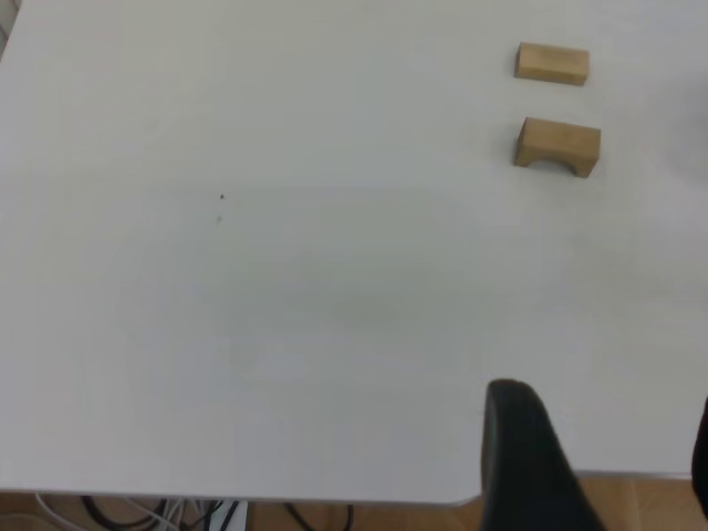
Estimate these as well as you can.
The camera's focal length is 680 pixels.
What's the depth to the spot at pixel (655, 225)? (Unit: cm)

54.3 centimeters

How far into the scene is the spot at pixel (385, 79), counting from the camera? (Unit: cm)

60.8 centimeters

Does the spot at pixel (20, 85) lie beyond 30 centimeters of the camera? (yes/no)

yes

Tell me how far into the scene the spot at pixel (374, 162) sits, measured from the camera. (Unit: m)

0.568 meters

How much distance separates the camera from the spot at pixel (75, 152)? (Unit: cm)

57.0 centimeters

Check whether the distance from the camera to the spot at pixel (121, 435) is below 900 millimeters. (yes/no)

yes

